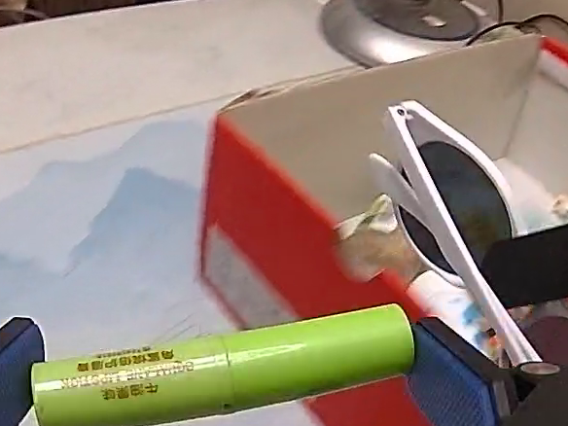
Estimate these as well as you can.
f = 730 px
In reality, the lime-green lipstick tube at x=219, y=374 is 1.5 centimeters wide.
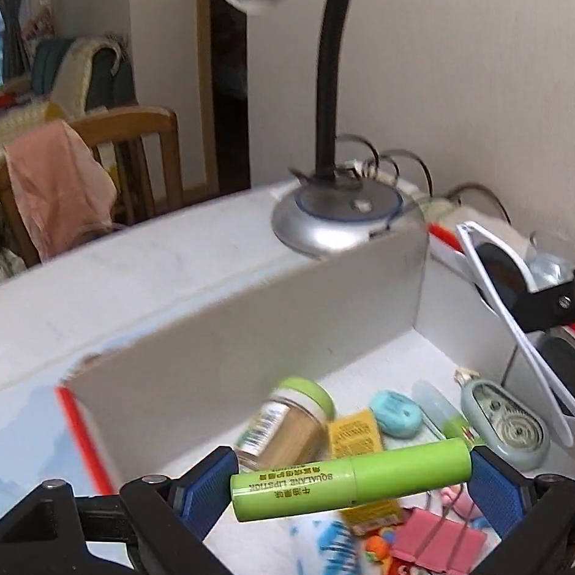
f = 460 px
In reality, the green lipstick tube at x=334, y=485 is 1.5 centimeters wide.
